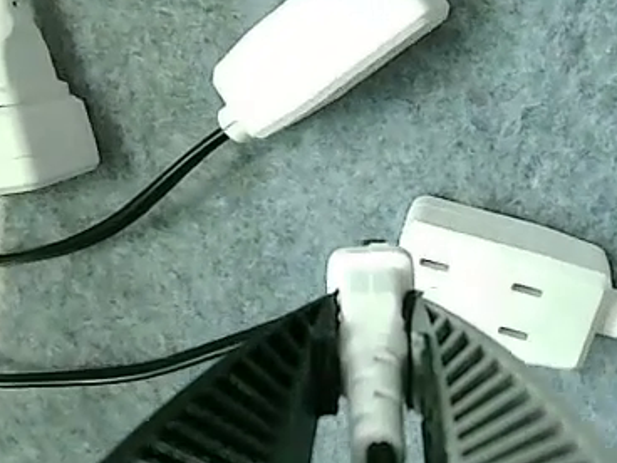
Q1. Which lies at the greater depth: pixel (300, 86) or the plug seen at (369, 366)? Use a full sentence.
A1. Comparing the plug seen at (369, 366) and pixel (300, 86), the more distant object is pixel (300, 86).

Q2. Pixel (93, 131) and pixel (295, 14): which one is nearer to the camera? Use a full sentence.
A2. Depth-wise, of pixel (93, 131) and pixel (295, 14), the nearer is pixel (295, 14).

Q3. distance from camera to pixel (510, 130), in m? Use a full sentence.
A3. In camera coordinates, pixel (510, 130) has a depth of 0.173 meters.

